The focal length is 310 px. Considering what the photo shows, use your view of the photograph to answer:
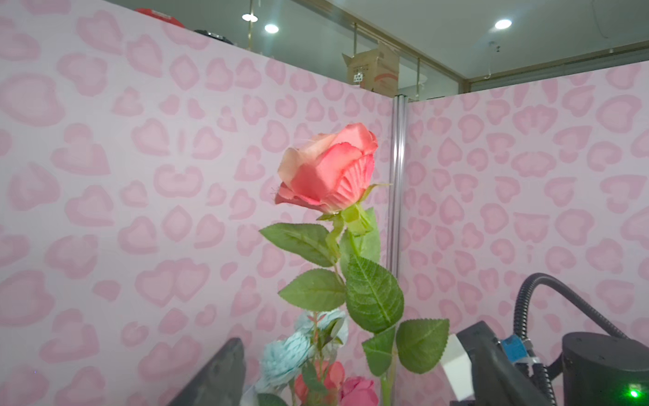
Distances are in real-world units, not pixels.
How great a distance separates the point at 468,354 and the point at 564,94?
66.9cm

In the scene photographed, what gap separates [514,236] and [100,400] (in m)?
0.853

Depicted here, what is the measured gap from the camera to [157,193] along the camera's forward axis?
588mm

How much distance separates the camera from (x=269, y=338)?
2.434 ft

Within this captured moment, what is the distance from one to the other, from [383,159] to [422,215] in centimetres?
19.4

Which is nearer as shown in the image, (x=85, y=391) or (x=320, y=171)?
(x=320, y=171)

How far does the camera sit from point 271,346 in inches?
15.49

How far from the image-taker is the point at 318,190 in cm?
20.2

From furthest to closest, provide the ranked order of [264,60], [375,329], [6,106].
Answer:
[264,60] > [6,106] > [375,329]

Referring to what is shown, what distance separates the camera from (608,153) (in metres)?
0.570

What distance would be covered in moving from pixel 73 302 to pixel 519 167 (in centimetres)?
89.1

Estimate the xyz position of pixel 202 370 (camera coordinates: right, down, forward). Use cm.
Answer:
(-3.0, 4.0, 8.7)

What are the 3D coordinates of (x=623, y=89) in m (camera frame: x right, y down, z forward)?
(0.596, -0.210, 0.545)

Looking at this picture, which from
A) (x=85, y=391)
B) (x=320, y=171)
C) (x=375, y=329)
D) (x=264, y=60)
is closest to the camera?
(x=320, y=171)

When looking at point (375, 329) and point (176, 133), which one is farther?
point (176, 133)

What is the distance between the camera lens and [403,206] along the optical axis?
3.142 ft

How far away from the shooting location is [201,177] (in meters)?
0.632

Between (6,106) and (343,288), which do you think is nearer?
(343,288)

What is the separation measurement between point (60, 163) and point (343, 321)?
0.474 m

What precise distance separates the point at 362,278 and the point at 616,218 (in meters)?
0.651

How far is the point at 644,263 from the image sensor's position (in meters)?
0.537

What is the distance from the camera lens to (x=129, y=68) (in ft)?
1.784

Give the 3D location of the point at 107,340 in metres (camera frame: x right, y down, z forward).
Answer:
(-0.346, 0.205, 0.559)
